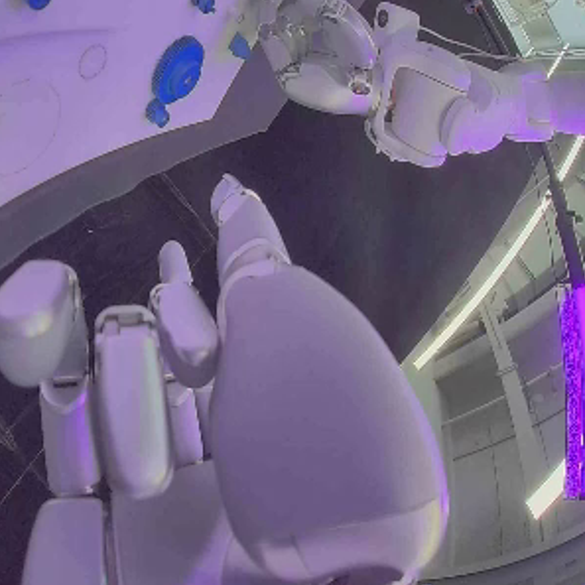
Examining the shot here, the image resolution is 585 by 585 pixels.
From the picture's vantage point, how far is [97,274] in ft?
2.08

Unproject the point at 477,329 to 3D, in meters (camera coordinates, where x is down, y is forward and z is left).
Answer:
(0.300, 2.466, -1.973)

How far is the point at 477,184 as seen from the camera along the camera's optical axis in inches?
40.53

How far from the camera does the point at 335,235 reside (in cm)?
109.4

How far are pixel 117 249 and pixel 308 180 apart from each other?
721 mm

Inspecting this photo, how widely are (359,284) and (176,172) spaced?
85.0cm

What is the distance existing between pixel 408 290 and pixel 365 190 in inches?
17.02

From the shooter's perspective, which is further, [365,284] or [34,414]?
[365,284]

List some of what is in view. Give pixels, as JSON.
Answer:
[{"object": "bright light strip", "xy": [584, 379]}]

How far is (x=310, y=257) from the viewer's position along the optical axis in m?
1.12

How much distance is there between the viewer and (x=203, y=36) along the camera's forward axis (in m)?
0.21

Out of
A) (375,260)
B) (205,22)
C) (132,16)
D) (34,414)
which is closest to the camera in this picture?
(132,16)

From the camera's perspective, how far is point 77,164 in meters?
0.18

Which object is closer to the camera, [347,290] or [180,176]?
[180,176]

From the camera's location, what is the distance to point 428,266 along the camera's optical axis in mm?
1151

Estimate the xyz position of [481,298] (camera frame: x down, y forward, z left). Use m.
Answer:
(0.034, 2.071, -1.694)

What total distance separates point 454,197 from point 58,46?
4.250 feet

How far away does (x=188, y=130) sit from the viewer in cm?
34.9
